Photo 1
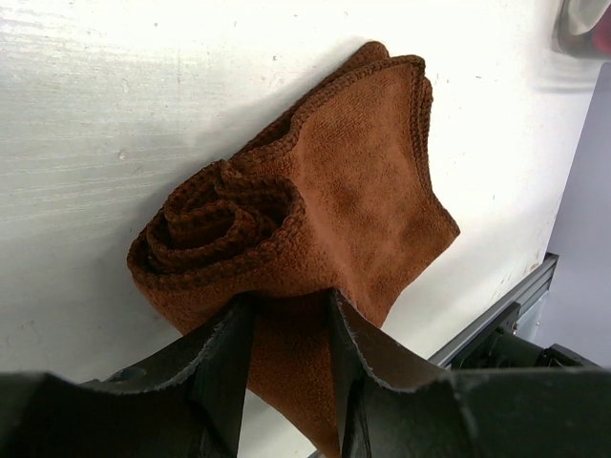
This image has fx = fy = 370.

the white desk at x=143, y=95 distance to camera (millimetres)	124
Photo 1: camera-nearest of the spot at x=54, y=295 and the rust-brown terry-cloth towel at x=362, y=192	spot at x=54, y=295
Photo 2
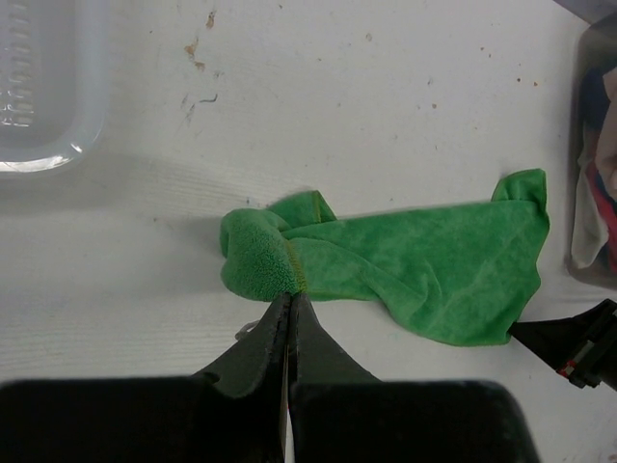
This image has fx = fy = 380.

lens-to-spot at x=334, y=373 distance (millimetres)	74
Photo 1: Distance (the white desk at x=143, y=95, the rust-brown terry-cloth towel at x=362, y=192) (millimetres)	116
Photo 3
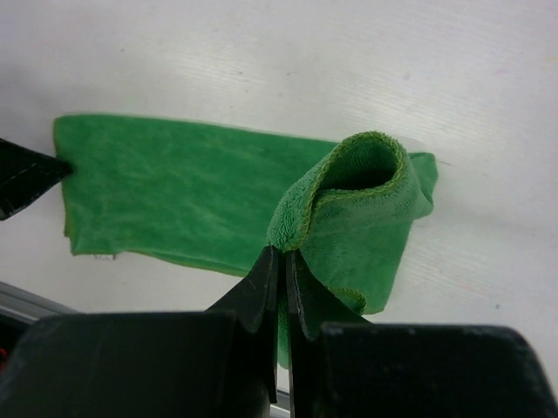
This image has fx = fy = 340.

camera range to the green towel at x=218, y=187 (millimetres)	326
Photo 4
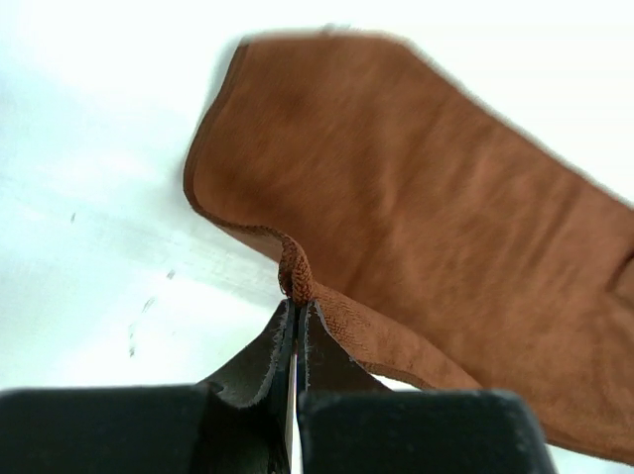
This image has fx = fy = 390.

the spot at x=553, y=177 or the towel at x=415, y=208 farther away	spot at x=553, y=177
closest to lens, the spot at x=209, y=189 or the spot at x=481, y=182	spot at x=209, y=189
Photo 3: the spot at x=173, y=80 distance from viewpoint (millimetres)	321
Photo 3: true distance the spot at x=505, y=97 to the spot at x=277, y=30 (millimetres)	200
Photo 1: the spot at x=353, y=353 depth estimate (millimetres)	84
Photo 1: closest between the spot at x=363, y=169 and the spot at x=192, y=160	spot at x=192, y=160
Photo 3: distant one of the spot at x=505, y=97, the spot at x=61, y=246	spot at x=61, y=246
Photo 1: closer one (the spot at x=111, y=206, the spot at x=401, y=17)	spot at x=111, y=206
